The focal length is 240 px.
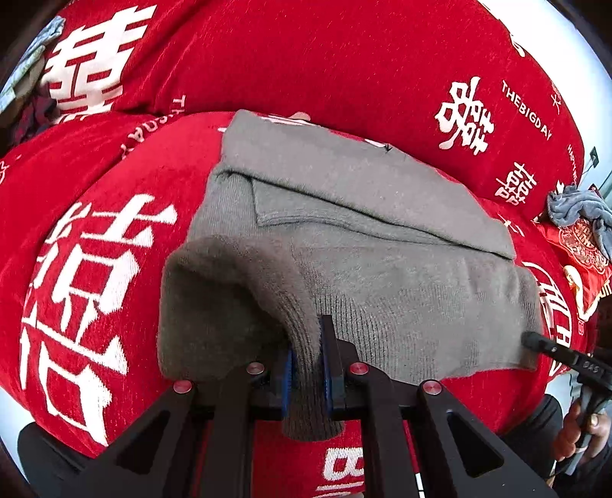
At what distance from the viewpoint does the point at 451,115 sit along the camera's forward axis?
35.2 centimetres

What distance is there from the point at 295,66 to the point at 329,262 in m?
0.353

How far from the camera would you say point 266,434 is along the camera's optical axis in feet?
0.361

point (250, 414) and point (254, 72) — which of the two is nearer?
point (250, 414)

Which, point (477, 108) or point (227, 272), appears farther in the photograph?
point (477, 108)

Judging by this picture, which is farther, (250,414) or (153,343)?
(153,343)

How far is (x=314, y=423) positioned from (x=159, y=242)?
0.153m

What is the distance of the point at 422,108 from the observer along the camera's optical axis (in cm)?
34.7

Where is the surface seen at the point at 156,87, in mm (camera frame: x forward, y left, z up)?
(287, 290, 331)

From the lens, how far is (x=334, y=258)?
0.551 feet

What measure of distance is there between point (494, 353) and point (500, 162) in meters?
0.569

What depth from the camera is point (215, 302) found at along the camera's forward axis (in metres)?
0.116

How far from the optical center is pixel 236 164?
185 mm

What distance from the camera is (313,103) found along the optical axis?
0.356 meters

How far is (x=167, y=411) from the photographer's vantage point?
0.053 m

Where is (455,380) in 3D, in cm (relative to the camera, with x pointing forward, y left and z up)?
(15.6, -12.7, -10.2)

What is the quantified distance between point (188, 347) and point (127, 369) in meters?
0.048

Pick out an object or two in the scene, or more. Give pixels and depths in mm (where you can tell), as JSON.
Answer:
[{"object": "grey cloth", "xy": [577, 209]}, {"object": "grey sweater", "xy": [362, 236], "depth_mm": 192}]
